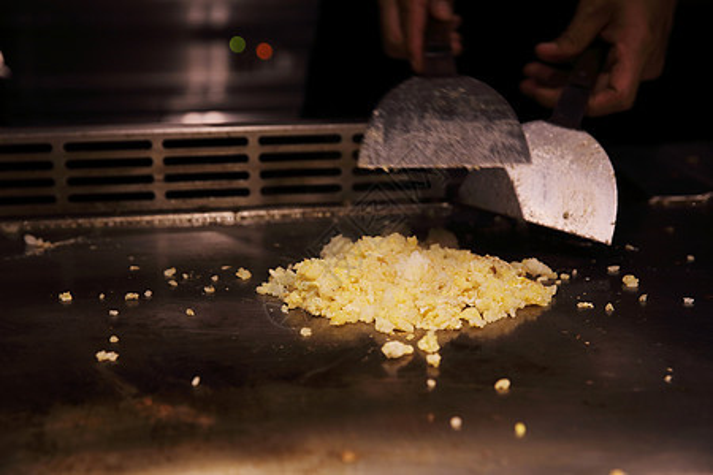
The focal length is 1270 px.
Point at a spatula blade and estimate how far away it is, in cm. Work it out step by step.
Position in the image: (442, 127)
Edge pixels: (366, 129), (520, 125)
Apparent size = sqrt((520 - 366)**2 + (129 - 125)**2) = 154 px
Real size ~ 12.4 cm
Distance = focal length * real size / apparent size = 1270 * 12.4 / 154 = 102.3 cm
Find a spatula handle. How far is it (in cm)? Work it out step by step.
Position in the image: (579, 87)
Edge pixels: (561, 125), (599, 43)
Apparent size = sqrt((599 - 561)**2 + (125 - 43)**2) = 90 px
Real size ~ 7.8 cm
Distance = focal length * real size / apparent size = 1270 * 7.8 / 90 = 110.1 cm
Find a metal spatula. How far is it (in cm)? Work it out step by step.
Position in the image: (556, 170)
Edge pixels: (533, 222), (602, 49)
Apparent size = sqrt((602 - 533)**2 + (222 - 49)**2) = 186 px
Real size ~ 15.7 cm
Distance = focal length * real size / apparent size = 1270 * 15.7 / 186 = 107.2 cm
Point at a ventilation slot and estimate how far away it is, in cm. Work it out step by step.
Position in the image: (108, 146)
Edge pixels: (65, 148), (149, 144)
Apparent size = sqrt((149 - 65)**2 + (148 - 144)**2) = 84 px
Real size ~ 7.7 cm
Distance = focal length * real size / apparent size = 1270 * 7.7 / 84 = 116.4 cm
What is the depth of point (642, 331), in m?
0.947
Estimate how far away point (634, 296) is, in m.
1.007
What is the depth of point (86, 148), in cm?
116.7
